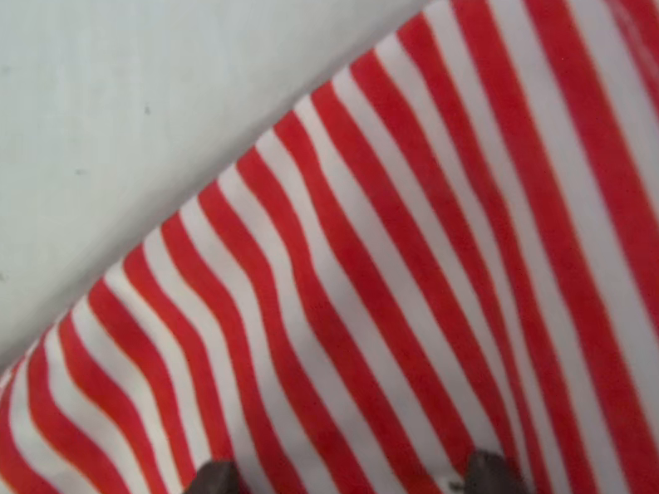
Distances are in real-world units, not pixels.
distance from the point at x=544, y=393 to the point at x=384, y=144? 4.2 cm
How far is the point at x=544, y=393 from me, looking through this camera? 8.4 cm
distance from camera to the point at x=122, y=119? 11.2 cm
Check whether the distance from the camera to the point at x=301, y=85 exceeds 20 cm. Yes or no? no
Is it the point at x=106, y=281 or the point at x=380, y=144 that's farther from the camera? the point at x=106, y=281
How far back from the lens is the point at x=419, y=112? 8.7 cm
